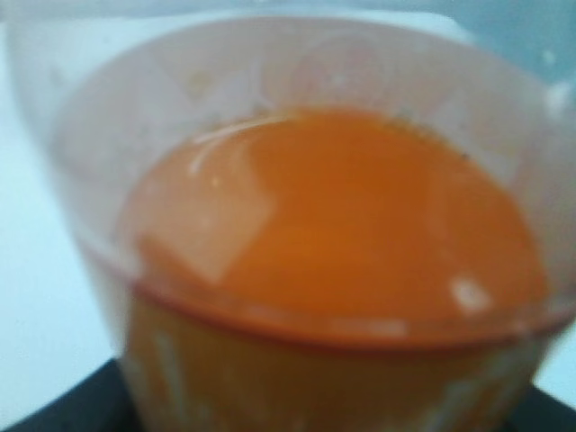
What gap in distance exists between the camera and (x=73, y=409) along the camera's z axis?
72mm

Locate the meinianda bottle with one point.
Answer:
[306, 270]

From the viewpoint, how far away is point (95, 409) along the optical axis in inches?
2.83

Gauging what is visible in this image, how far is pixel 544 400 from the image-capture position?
0.073 metres

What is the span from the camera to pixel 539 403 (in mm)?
73

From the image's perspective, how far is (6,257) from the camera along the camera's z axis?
0.716ft

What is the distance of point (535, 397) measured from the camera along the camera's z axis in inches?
2.95

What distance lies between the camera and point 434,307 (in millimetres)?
206

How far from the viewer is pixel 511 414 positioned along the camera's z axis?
7.0 centimetres
